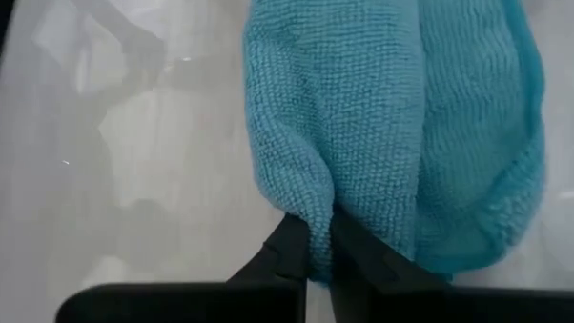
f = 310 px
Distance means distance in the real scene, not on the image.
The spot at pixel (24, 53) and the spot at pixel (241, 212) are twenty-three centimetres apart.
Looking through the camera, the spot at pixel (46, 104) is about twenty-one centimetres away.
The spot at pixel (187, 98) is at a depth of sixteen centimetres.
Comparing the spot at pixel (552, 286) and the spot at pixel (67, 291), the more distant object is the spot at pixel (67, 291).
